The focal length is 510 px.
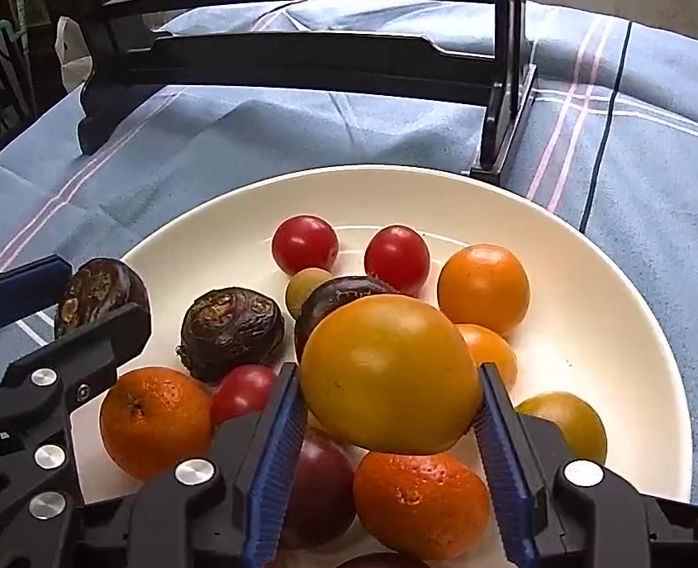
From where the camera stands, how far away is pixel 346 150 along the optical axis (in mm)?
325

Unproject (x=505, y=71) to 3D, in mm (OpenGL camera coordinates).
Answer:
(84, 115, -250)

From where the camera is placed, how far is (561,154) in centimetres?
28.9

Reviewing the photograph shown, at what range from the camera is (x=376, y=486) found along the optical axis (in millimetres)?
140

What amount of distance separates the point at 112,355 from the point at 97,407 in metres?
0.090

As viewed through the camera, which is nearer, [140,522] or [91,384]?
[140,522]

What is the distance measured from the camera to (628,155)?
0.275 metres

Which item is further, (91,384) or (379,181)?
(379,181)

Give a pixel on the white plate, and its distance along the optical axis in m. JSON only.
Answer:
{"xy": [636, 338], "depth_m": 0.167}

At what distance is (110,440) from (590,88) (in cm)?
37.3

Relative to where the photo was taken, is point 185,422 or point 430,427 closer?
point 430,427

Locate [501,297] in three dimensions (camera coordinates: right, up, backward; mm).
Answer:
(57, -5, -185)

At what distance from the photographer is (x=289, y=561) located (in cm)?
15.9

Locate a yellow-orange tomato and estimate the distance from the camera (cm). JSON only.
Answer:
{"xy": [388, 384], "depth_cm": 10.1}

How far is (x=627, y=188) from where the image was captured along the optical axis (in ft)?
0.846

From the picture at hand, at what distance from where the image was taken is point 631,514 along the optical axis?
6.4cm

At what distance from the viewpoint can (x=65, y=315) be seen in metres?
0.155

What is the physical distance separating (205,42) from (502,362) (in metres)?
0.324

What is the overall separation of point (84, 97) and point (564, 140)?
383 millimetres
